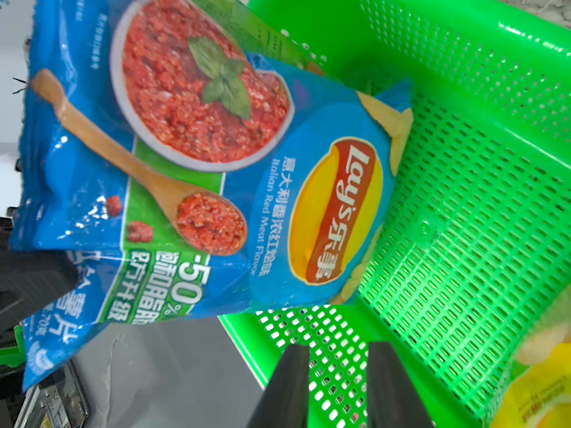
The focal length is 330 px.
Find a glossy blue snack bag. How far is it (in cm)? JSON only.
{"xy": [209, 166], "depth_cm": 13.1}
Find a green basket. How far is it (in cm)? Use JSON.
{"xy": [566, 149], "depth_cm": 21.5}
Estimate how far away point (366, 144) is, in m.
0.198
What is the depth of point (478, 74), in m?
0.217
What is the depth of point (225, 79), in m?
0.131
